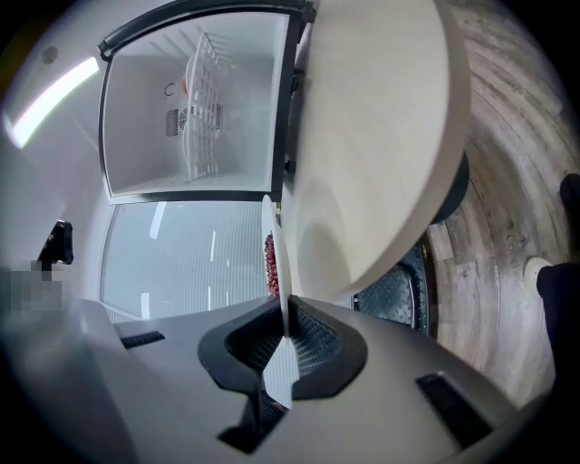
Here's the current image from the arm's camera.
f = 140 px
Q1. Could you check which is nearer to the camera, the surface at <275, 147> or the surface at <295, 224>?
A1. the surface at <275, 147>

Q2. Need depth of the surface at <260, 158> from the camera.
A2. 0.397 metres

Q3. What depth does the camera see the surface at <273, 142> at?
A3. 0.218 metres

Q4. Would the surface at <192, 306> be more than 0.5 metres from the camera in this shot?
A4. yes

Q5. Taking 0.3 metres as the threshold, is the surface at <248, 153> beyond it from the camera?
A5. yes

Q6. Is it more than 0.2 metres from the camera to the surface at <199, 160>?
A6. yes

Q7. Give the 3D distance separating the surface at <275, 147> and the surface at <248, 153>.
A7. 0.217 metres

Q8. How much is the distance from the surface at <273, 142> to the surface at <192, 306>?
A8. 1.063 metres

